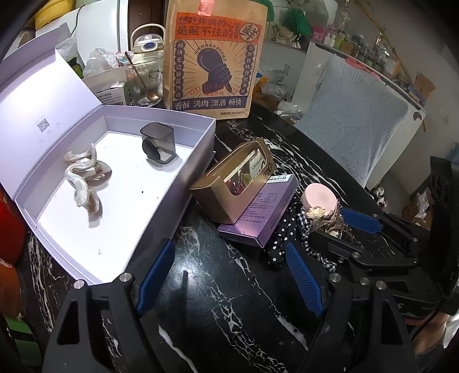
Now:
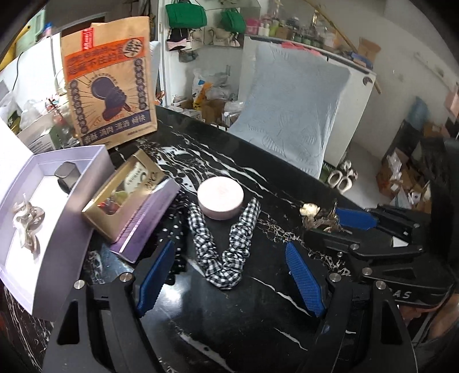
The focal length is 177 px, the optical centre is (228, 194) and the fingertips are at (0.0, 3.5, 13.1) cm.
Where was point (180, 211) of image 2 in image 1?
[294, 206]
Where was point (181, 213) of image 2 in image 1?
[295, 208]
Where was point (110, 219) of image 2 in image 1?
[233, 199]
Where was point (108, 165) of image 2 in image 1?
[212, 140]
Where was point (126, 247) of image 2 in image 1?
[262, 232]
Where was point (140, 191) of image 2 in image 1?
[259, 178]
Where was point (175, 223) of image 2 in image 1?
[292, 216]
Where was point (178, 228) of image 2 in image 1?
[294, 221]
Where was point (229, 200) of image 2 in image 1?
[327, 206]
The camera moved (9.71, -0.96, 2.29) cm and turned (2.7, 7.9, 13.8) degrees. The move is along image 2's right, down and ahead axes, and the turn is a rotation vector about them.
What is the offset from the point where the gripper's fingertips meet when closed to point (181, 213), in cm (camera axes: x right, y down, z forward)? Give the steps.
In image 1: (295, 208)
Lens distortion: small
Corrected for the turn = (295, 208) rotated by (-2.7, -7.9, -13.8) degrees = (271, 203)
Shift in x = 271 − 181 = 90 px
Pixels from centre = 271 − 228 = 43 px
Depth = (focal length × move right − pixels from centre × move ahead) ÷ shift = (177 × 9.71 − 43 × 2.29) ÷ 90 = (1718.67 − 98.47) ÷ 90 = 1620.2 ÷ 90 = 18.0 cm
Right of the camera ≈ -4.9 cm
Down from the camera ≈ 2.1 cm
From the fingertips = (right, down, depth) − fingertips = (-4.9, 2.1, 18.0) − (0.0, 3.5, 13.1) = (-4.9, -1.4, 4.9) cm
If I closed now, would that point be between the fingertips? no
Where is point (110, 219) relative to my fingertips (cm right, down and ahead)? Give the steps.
In image 1: (233, 199)
Lens distortion: too large to triangulate
Depth by eye ≈ 13.9 cm
Right of the camera ≈ -11.3 cm
Down from the camera ≈ 2.4 cm
From the fingertips = (right, down, depth) − fingertips = (-11.3, 2.4, 13.9) − (0.0, 3.5, 13.1) = (-11.3, -1.1, 0.8) cm
If I closed now, would that point be between the fingertips? no
